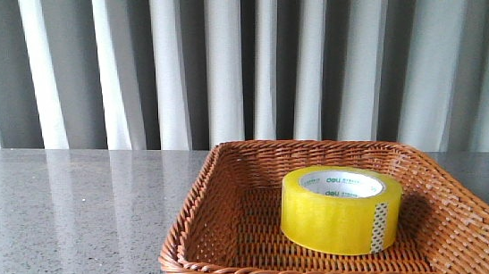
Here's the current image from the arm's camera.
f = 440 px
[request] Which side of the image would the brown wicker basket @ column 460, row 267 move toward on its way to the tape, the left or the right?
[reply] left
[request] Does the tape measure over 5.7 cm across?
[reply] yes
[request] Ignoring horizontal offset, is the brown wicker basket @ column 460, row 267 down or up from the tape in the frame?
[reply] down
